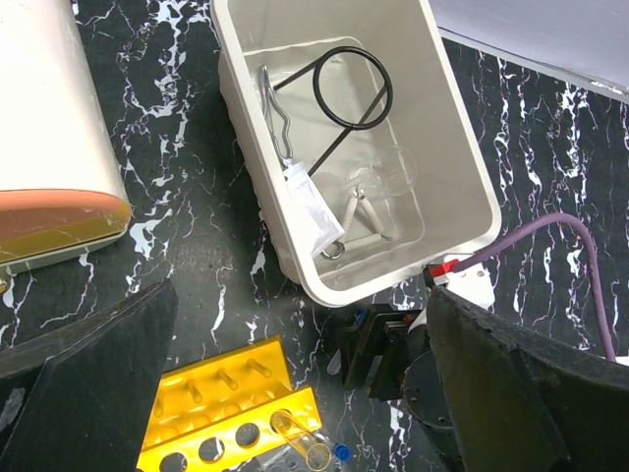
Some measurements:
(1) Please tell me whether the point at [526, 254] or the point at [41, 253] is farther from the camera.
Solution: the point at [526, 254]
(2) Please identify which of the point at [192, 183] and the point at [66, 148] is nearest the camera.
Solution: the point at [66, 148]
(3) Estimate depth: the point at [248, 294]. Use centimeters.
Solution: 46.8 centimetres
(4) From where this photo was taken, how far away is the point at [525, 353] (centimeters)?
Solution: 8.5 centimetres
(5) At what distance from the camera does the point at [443, 237] appear (centimeters)?
Solution: 46.3 centimetres
(6) How far would I have to move to get from the point at [443, 237] to the point at [192, 183] in a straight line (centimeters)?
Solution: 28.0 centimetres
